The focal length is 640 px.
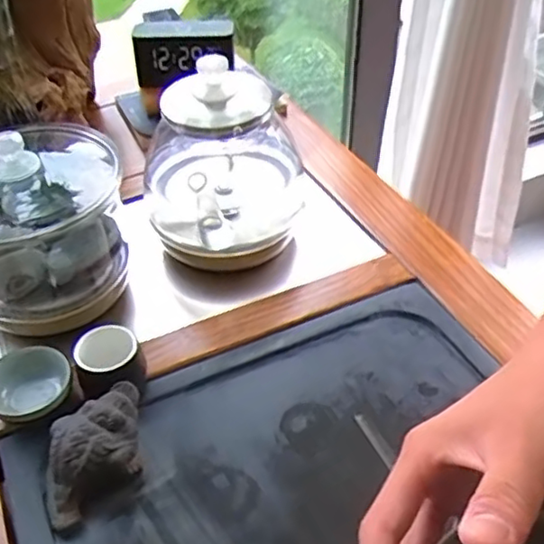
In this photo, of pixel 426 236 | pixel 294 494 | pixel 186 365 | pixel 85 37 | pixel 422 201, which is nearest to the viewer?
pixel 294 494

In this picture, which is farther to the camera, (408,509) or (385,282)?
(385,282)

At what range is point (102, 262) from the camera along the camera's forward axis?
511 mm

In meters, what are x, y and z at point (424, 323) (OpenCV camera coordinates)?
(0.124, 0.043, 0.530)

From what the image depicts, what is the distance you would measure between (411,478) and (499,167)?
1.056m

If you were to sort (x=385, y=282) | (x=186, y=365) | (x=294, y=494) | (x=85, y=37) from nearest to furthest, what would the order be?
(x=294, y=494)
(x=186, y=365)
(x=385, y=282)
(x=85, y=37)

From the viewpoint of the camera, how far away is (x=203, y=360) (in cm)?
50.3

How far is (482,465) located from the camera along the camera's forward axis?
0.254 meters

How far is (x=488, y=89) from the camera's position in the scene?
1.135 meters

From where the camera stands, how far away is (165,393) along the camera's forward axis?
1.585 ft

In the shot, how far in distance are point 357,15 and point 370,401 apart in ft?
3.220

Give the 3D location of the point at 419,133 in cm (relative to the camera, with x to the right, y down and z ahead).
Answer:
(26.0, -24.4, 118.1)

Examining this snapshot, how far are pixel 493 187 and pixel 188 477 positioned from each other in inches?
39.05

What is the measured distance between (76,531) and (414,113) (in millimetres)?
962

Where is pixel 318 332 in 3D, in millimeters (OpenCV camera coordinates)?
(37, 50, 527)

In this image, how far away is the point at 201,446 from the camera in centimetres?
45.0

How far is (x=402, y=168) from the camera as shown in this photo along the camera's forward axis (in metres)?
1.230

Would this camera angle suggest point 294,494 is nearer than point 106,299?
Yes

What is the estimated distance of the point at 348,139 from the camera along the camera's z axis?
1.412 meters

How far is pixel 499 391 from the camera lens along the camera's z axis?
27.5 centimetres

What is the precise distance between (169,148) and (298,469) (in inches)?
12.08

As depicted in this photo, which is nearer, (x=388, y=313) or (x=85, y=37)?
(x=388, y=313)

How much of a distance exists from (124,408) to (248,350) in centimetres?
12.0
